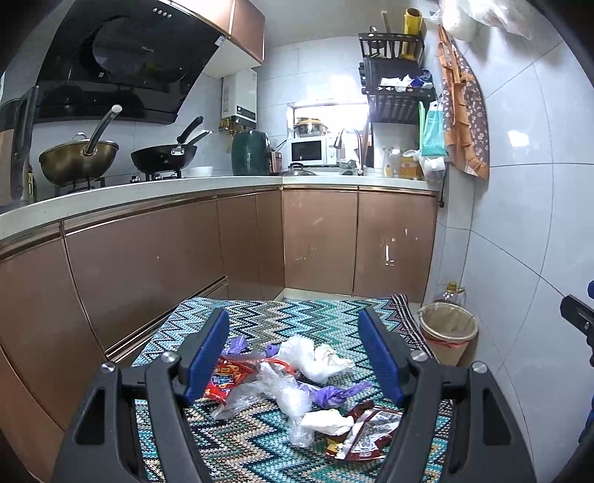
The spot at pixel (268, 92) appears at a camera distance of 169.7 cm.
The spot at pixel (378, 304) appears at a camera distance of 54.9 cm.
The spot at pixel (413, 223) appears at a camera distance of 112.3 cm.
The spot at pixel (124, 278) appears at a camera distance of 45.8 cm.
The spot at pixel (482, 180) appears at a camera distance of 70.8 cm.
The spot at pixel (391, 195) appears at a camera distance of 112.6 cm.
